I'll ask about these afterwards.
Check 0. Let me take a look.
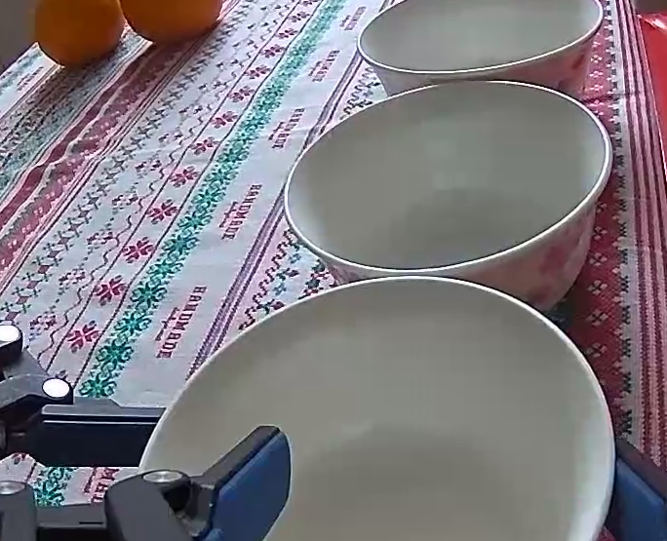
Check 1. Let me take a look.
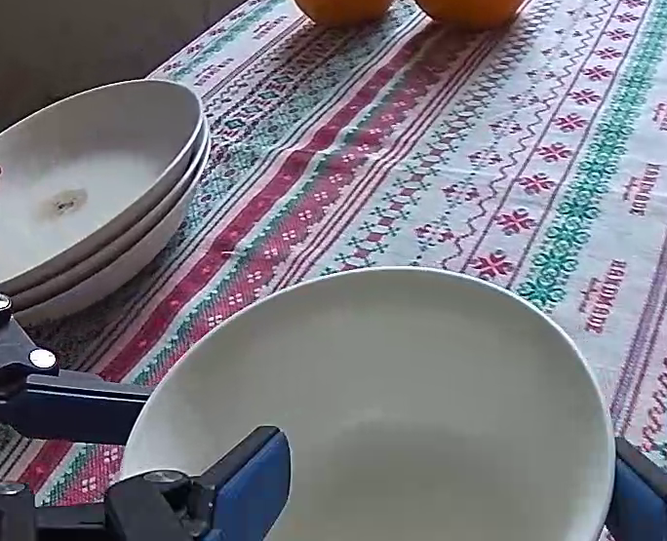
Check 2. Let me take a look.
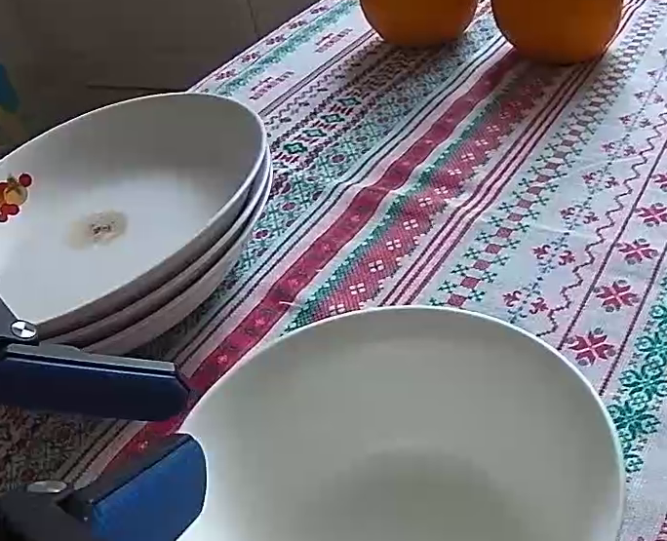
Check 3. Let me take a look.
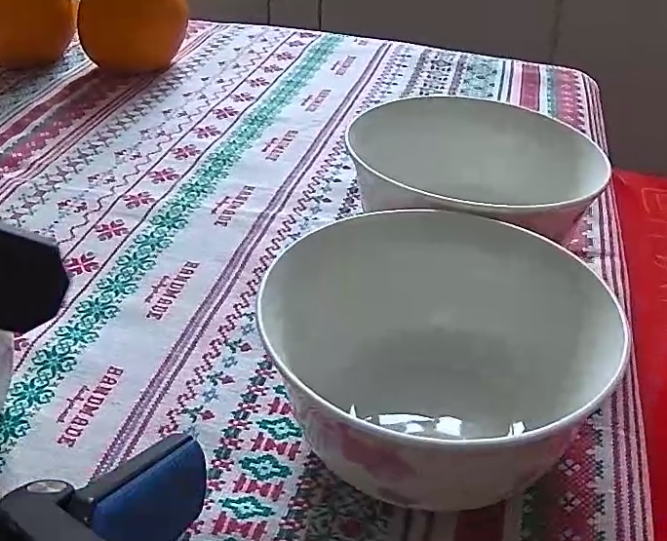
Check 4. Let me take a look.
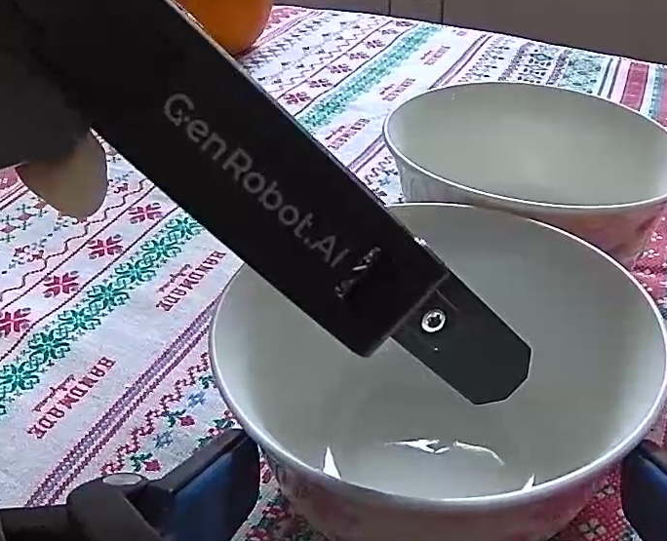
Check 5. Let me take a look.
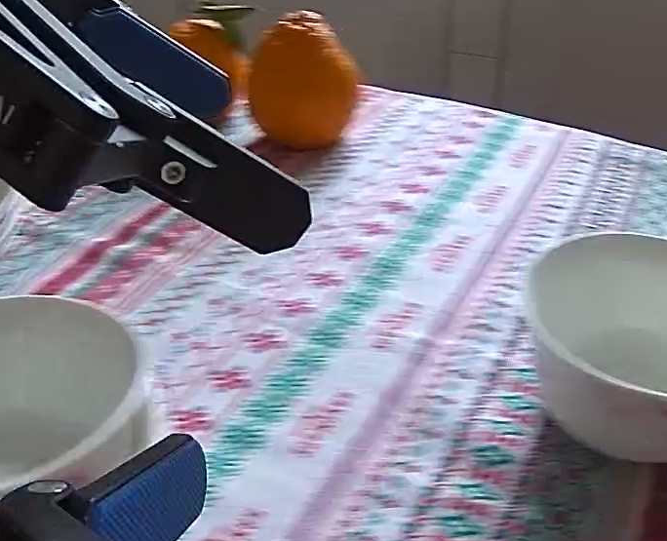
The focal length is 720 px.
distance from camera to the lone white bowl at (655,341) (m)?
0.295 meters.
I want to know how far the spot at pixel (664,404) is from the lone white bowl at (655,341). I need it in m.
It comes to 0.087 meters.
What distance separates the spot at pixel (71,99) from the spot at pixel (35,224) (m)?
About 0.351 meters apart.
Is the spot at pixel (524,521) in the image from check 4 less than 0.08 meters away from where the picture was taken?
No
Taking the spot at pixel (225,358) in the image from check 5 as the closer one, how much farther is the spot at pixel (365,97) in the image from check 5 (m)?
The gap is 0.252 meters.
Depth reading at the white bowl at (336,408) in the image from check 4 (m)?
About 0.174 meters.
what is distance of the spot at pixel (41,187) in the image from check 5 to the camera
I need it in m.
It's about 0.111 meters away.
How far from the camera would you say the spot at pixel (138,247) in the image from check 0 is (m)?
Maybe 0.347 meters.
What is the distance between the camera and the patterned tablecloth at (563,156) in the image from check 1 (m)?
0.336 meters, roughly.
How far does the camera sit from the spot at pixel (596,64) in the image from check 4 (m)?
Estimated at 0.468 meters.
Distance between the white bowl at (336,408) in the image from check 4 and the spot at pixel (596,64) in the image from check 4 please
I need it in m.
Around 0.388 meters, point to point.
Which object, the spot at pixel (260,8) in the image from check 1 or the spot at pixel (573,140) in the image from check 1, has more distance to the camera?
the spot at pixel (260,8) in the image from check 1
